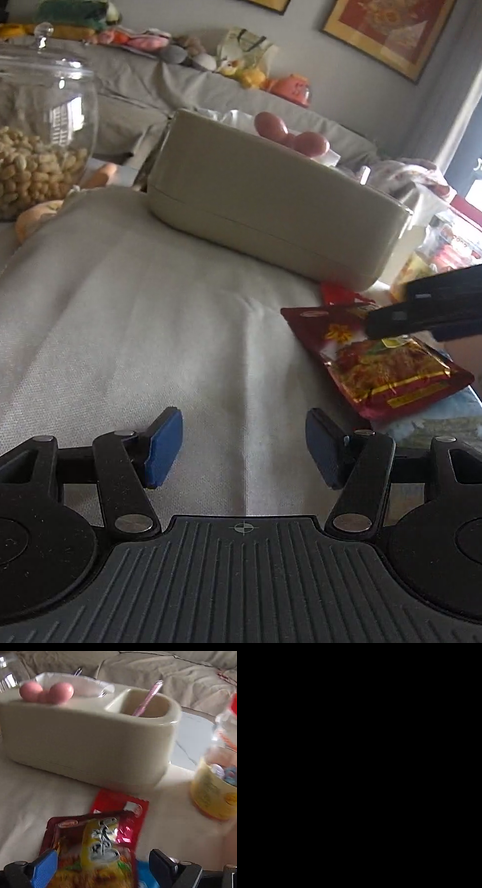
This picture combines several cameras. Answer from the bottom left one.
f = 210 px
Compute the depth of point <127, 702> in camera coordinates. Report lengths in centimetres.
27.2 cm
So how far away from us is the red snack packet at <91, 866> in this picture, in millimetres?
159 mm
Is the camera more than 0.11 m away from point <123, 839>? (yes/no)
yes
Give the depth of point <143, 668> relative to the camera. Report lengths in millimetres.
1190 mm
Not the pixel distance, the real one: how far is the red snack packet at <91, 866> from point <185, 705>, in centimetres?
125.8 cm
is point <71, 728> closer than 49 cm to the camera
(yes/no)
yes
